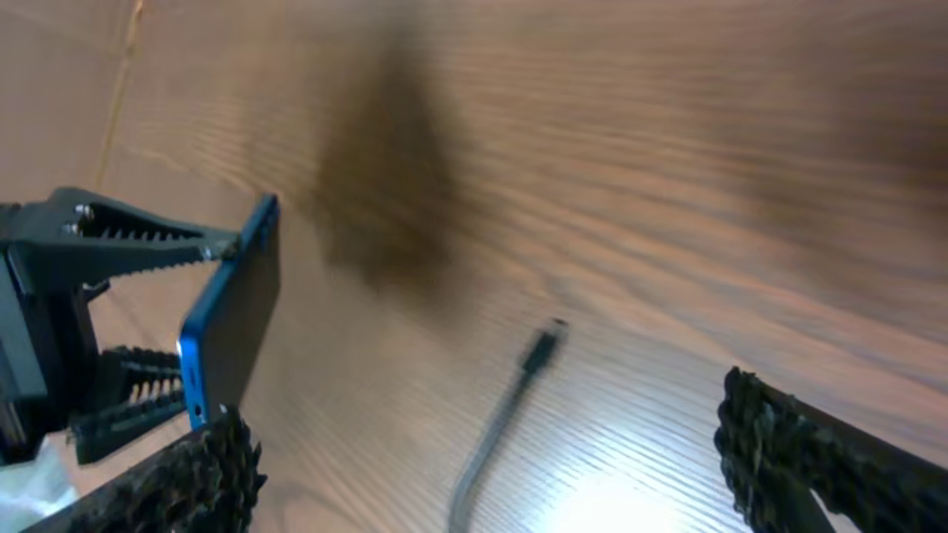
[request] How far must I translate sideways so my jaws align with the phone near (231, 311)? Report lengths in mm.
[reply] 112 millimetres left
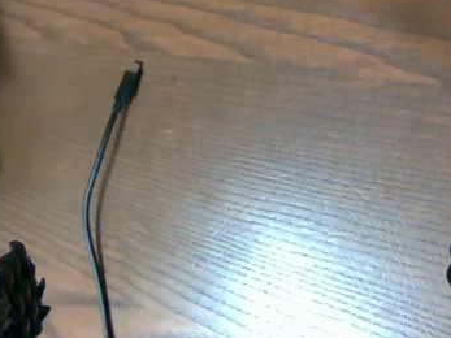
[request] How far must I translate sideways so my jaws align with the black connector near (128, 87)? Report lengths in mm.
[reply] 73 millimetres left
